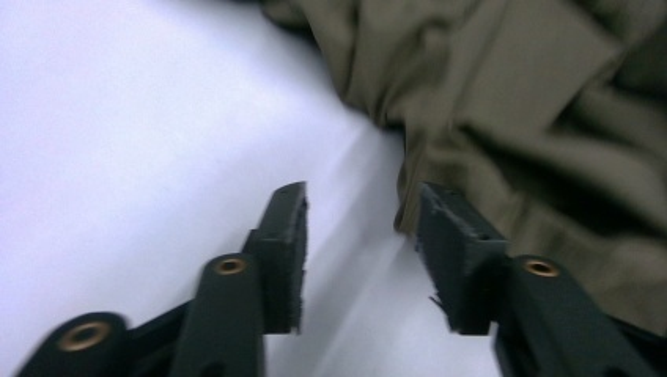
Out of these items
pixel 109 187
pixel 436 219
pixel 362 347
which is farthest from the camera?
pixel 109 187

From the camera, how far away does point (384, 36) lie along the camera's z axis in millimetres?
168

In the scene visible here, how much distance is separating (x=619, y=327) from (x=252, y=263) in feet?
0.231

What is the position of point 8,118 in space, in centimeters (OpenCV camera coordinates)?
(-16.0, -3.5, 16.7)

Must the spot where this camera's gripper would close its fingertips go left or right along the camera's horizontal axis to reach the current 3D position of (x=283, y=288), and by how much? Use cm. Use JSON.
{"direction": "left", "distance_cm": 2.0}

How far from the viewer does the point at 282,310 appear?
7.5 centimetres

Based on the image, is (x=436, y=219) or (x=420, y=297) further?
(x=420, y=297)

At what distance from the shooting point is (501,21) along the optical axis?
0.170m

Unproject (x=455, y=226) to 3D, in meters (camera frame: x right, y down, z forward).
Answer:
(0.028, 0.009, 0.079)

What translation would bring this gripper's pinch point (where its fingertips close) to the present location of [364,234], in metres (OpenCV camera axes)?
(0.004, 0.013, 0.041)

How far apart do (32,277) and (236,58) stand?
145 millimetres

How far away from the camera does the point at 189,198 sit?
0.507 feet

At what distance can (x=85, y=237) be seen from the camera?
0.141 metres

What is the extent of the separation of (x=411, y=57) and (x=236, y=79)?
0.317 ft

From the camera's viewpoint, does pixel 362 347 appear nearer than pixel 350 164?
Yes

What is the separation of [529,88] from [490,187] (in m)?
0.058

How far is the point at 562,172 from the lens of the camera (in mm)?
159

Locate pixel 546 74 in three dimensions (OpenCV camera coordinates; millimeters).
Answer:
(107, -58, 170)

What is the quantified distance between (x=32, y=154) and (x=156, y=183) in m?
0.060

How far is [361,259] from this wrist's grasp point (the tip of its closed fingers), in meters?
0.042

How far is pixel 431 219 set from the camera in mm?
93

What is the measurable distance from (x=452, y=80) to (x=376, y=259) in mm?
96

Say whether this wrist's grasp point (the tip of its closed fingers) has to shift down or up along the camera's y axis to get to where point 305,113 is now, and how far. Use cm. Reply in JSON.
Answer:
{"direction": "up", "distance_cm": 4.8}

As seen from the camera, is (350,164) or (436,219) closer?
(436,219)

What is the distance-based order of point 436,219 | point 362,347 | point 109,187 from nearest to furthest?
1. point 436,219
2. point 362,347
3. point 109,187

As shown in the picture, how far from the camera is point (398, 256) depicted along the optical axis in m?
0.151

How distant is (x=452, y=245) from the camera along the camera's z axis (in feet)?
0.261
